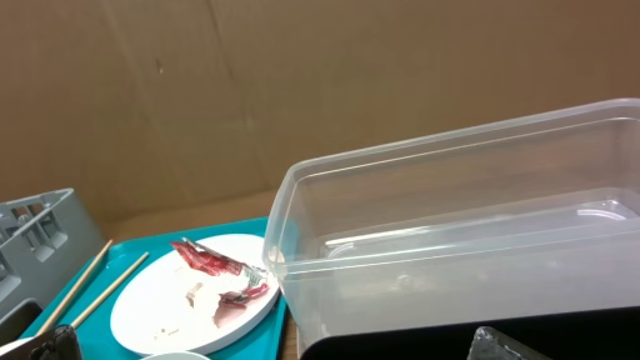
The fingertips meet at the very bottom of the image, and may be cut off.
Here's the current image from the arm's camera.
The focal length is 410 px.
Q: Sideways and up-down adjustment to point the claw at the teal tray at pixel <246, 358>? (Unit: inches)
A: 0.9 inches left and 7.6 inches down
Q: What's the straight-line gap from fingertip to the plate at pixel <141, 308>? (Unit: inches)
A: 14.6 inches
Q: How far ahead of the fingertips, along the gripper's axis, is the teal tray? (Unit: inches)
A: 7.2 inches
